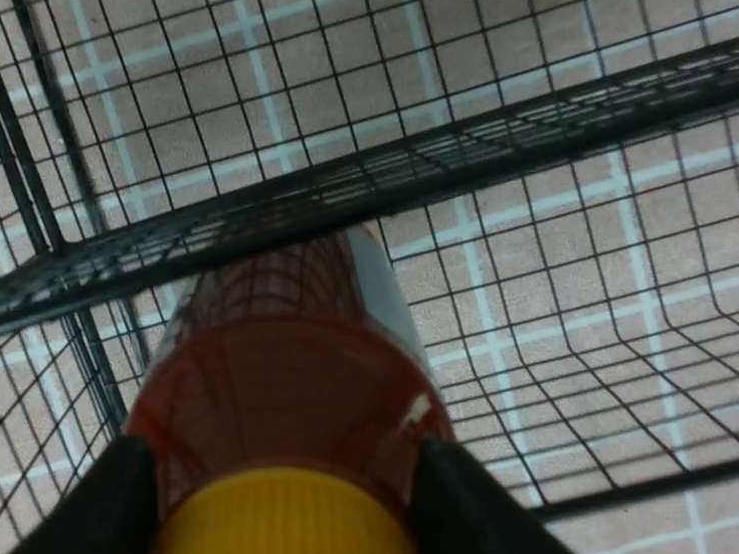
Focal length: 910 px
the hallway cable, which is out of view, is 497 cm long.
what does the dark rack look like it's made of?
it looks like it's made of metal wire.
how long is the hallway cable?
497 cm long
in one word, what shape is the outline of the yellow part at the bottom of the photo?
round
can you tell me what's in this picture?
a gripper is holding a reddish-brown container with a yellow end by a dark wire rack, with a pale tiled surface behind it.
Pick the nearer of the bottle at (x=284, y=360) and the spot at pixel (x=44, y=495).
The bottle at (x=284, y=360).
